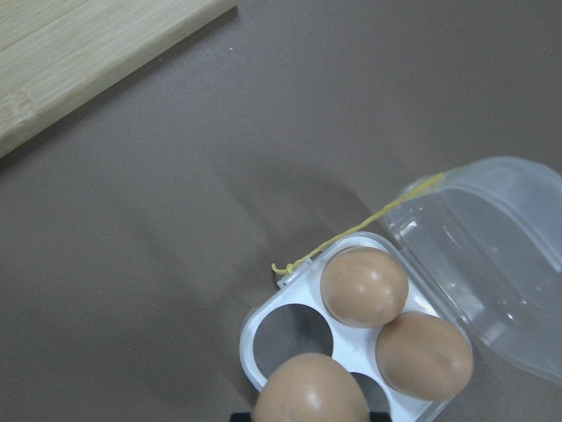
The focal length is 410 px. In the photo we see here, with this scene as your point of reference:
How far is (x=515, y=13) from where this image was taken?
0.30 meters

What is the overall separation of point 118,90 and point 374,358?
8.39 inches

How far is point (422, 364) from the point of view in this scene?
197 mm

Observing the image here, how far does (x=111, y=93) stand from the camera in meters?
0.24

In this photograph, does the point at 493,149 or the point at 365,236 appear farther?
the point at 493,149

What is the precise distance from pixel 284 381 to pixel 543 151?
256mm

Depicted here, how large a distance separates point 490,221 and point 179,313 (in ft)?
0.56

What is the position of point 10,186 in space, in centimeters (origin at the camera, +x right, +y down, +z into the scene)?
(-15.2, -1.5, 22.8)

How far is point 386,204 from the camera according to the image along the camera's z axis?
0.865 ft

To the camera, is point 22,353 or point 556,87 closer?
point 22,353

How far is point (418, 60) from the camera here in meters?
0.28

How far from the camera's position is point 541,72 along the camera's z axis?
29.9cm

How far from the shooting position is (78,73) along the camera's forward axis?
226mm

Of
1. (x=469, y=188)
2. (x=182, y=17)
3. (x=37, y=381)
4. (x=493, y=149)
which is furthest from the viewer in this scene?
(x=493, y=149)

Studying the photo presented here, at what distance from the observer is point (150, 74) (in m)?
0.25

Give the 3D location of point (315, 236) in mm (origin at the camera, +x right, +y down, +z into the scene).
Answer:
(21, 15, 253)

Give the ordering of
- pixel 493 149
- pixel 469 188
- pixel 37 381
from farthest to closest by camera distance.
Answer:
1. pixel 493 149
2. pixel 37 381
3. pixel 469 188

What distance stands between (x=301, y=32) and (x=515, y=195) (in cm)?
19.0

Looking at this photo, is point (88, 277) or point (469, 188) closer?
point (469, 188)

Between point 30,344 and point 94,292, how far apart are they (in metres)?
0.04

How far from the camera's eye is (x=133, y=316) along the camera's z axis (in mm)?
229

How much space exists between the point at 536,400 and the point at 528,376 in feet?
0.05

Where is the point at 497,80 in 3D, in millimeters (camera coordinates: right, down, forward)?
(155, -95, 292)
